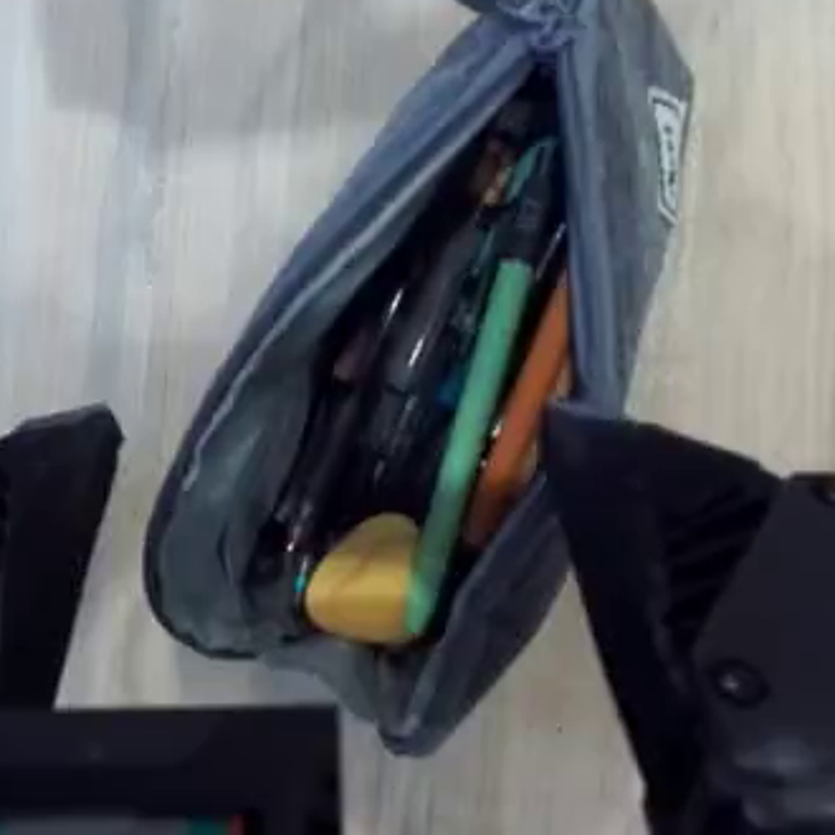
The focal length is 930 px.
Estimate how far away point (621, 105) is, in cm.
24.3
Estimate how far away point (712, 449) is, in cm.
17.6
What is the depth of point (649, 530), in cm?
16.6
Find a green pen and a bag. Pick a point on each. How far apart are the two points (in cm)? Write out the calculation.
Green pen: pixel (530, 193), depth ≈ 26.5 cm
Bag: pixel (570, 41), depth ≈ 22.0 cm
Offset in the image plane ≈ 2.8 cm
Depth offset = 26.5 − 22.0 = 4.5 cm
Straight-line distance = √(offset in the image plane² + depth offset²) = √(2.8² + 4.5²) = 5.3 cm
